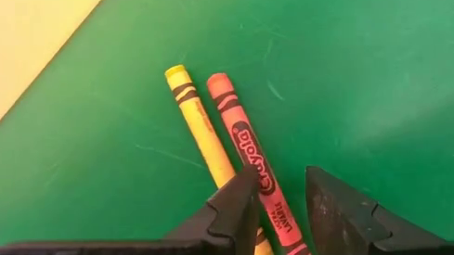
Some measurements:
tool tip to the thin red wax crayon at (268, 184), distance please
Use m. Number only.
0.006
